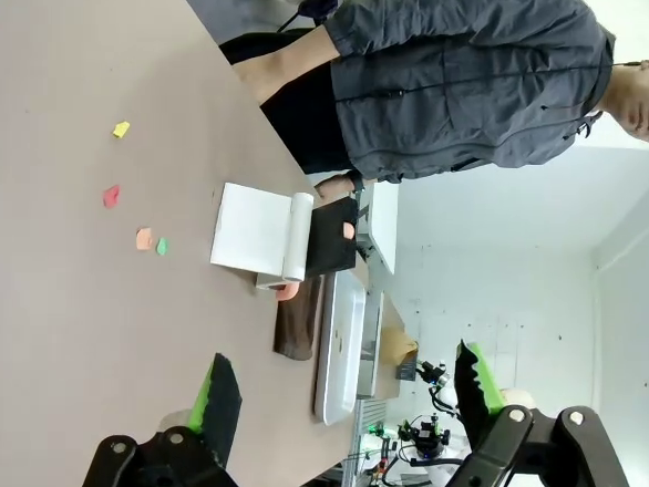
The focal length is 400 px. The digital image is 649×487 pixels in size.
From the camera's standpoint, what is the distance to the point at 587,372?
319.0cm

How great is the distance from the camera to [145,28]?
12.41 inches

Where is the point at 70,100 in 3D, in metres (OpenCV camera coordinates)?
(-0.192, -0.111, 0.247)

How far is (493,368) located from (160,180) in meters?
3.84

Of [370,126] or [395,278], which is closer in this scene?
[370,126]

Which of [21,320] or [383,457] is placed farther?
[383,457]

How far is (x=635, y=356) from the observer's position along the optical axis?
2492 mm

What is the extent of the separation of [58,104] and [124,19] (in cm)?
11.1

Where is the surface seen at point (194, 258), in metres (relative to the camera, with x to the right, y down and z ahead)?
(-0.139, 0.015, 0.412)

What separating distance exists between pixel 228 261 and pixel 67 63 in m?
0.28

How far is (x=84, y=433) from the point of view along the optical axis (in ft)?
0.84

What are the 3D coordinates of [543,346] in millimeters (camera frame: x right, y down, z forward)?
(2142, 995, 3417)

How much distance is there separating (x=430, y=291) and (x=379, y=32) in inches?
141.11

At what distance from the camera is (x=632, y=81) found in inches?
21.74

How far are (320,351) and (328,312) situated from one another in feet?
0.28

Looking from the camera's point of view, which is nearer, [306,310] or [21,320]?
[21,320]

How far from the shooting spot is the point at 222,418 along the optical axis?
4.65 inches

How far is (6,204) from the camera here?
202 mm

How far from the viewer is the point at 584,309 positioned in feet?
11.09

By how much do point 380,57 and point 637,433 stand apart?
3342 millimetres

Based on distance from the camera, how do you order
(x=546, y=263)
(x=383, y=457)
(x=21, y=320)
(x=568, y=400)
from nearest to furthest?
(x=21, y=320) < (x=383, y=457) < (x=568, y=400) < (x=546, y=263)

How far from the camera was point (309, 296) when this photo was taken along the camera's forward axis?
2.379 ft

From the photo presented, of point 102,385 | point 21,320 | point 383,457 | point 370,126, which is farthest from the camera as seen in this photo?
point 383,457
